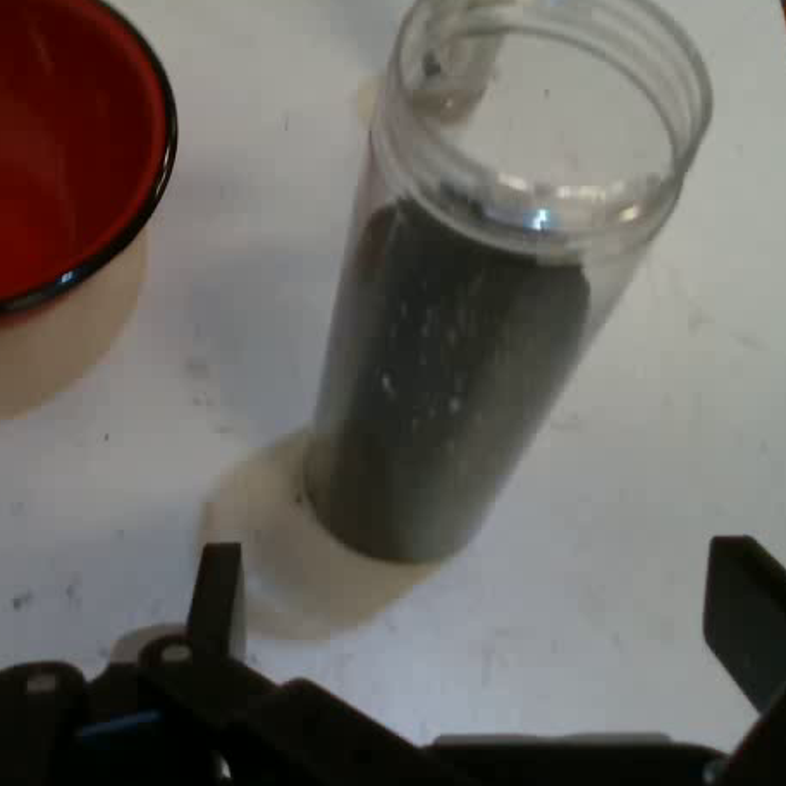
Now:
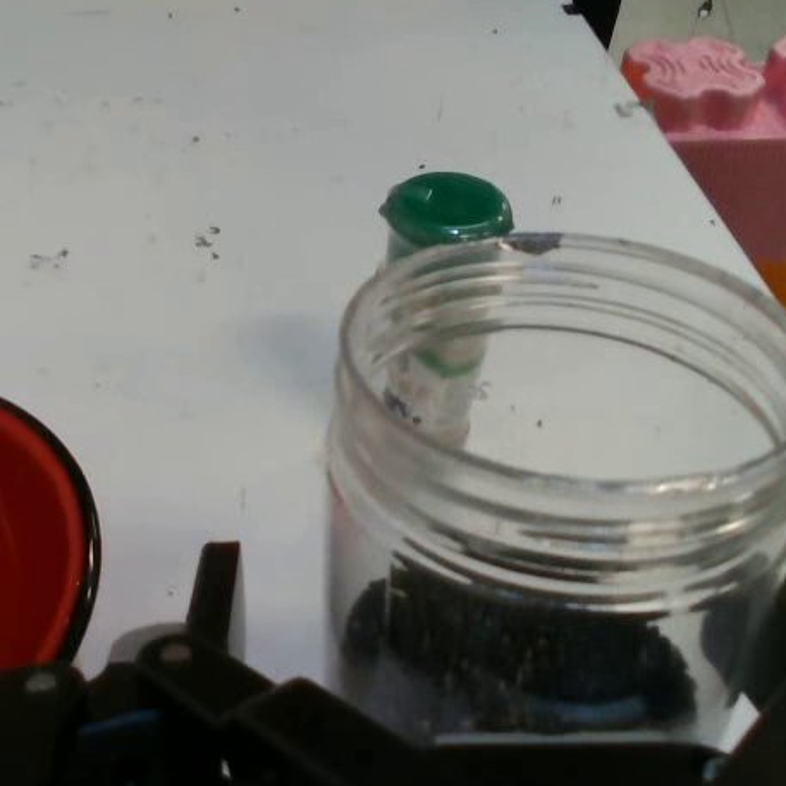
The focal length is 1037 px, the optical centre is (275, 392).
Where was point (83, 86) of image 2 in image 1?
out of view
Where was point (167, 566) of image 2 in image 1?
[222, 170]
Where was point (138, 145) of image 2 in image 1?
out of view
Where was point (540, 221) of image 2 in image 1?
out of view
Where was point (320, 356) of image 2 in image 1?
[375, 11]
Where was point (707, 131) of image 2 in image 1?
out of view
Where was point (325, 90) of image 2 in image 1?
out of view
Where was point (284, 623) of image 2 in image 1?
[308, 227]
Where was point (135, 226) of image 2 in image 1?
out of view
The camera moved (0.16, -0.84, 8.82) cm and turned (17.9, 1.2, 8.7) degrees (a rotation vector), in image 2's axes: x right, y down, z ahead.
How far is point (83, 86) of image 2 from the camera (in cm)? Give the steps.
Match in image 1: out of view, so can't triangulate
Depth by eye ~ 58.0 cm
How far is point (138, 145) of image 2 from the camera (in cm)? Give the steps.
Match in image 1: out of view, so can't triangulate
Depth by eye ~ 53.2 cm
